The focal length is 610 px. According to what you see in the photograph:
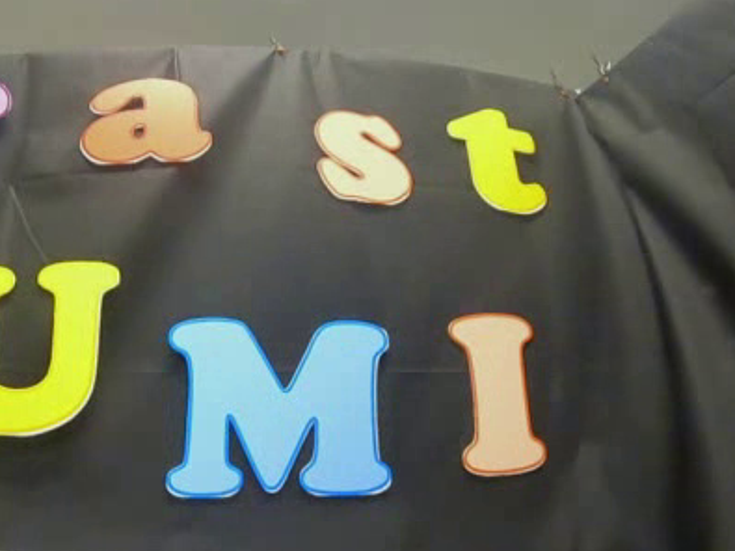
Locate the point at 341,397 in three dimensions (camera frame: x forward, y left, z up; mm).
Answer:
(929, 38, -214)

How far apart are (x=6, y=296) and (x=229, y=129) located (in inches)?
21.41

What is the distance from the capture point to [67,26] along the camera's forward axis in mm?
2184

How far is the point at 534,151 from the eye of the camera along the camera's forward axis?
1289 mm

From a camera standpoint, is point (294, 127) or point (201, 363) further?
point (294, 127)

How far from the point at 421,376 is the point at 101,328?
0.53 meters

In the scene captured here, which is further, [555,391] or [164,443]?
[555,391]

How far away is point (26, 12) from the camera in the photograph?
203.9 cm

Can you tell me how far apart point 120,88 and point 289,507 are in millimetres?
929

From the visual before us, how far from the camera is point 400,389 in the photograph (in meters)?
0.96

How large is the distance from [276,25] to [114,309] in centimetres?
204.0

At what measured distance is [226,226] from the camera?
1.00 m

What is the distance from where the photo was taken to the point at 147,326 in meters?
0.88

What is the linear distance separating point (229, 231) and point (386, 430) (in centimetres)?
44.8

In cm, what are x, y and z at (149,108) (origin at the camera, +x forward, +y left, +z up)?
(107.0, 38.2, 37.7)

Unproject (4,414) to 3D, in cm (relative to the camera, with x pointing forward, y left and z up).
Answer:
(74.5, 53.3, -22.7)

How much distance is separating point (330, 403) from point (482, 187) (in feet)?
1.94

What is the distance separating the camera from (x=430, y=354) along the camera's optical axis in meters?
1.01

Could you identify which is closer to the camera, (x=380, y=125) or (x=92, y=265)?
(x=92, y=265)

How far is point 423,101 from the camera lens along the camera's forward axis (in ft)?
4.17

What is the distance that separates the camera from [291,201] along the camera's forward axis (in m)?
1.06
